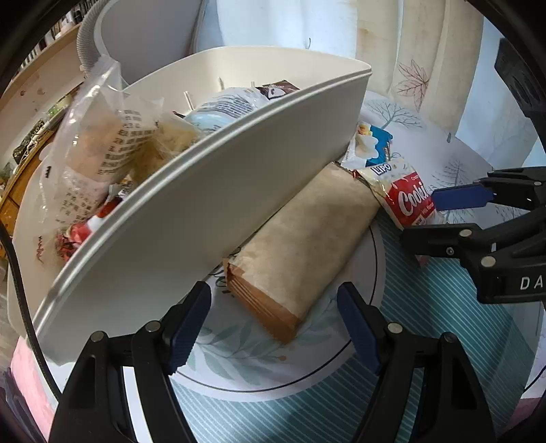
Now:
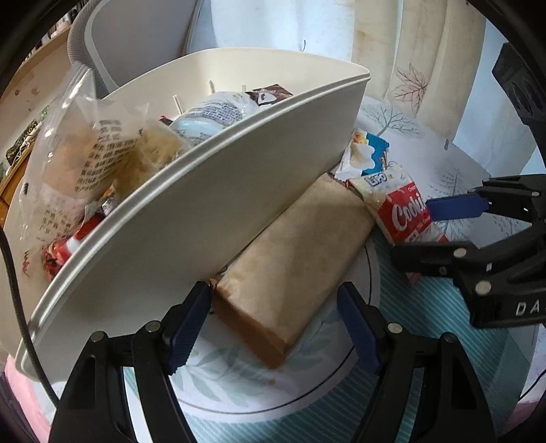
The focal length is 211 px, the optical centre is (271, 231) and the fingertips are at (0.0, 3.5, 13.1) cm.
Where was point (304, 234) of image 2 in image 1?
[313, 217]
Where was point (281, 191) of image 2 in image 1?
[291, 176]
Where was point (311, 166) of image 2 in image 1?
[318, 155]
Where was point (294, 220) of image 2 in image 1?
[303, 204]
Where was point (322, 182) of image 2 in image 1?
[329, 170]
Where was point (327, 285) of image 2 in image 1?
[335, 264]
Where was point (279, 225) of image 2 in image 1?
[290, 208]
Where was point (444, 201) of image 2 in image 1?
[449, 191]
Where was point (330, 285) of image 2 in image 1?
[338, 264]
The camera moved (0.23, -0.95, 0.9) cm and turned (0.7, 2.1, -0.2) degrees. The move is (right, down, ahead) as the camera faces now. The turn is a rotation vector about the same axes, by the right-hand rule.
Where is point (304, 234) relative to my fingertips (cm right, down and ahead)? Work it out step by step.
In image 1: (313, 217)
Lens distortion: too large to triangulate
Depth ~ 12.5 cm
Right of the camera = (x - centre x) * depth / focal length = (304 - 271) * 12.5 / 211 = 2.0 cm
Down from the camera = (y - centre y) * depth / focal length = (234 - 231) * 12.5 / 211 = 0.2 cm
From the fingertips = (right, down, depth) - fingertips = (2.0, 0.2, 12.5) - (0.0, 3.5, 13.1) = (2.0, -3.3, -0.6) cm
Between the fingers? no
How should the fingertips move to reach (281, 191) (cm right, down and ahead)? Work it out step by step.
In image 1: (291, 176)
Lens distortion: small
Without the rotation = (291, 176) rotated by (-0.7, -2.1, 0.2) degrees = (283, 179)
Parallax in y = 179 - 191 = -12 px
Pixels from centre = 179 - 231 = -52 px
Depth = (focal length * move down - pixels from centre * move ahead) / parallax = (211 * (-0.95) - (-52) * 0.9) / (-12) = (-200.45 - (-46.8)) / (-12) = -153.65 / (-12) = 12.8 cm
Right of the camera = (x - centre x) * depth / focal length = (281 - 271) * 12.8 / 211 = 0.6 cm
Down from the camera = (y - centre y) * depth / focal length = (191 - 231) * 12.8 / 211 = -2.4 cm
From the fingertips = (right, down, depth) - fingertips = (0.6, -2.4, 12.8) - (0.0, 3.5, 13.1) = (0.6, -5.9, -0.3) cm
Between the fingers? no
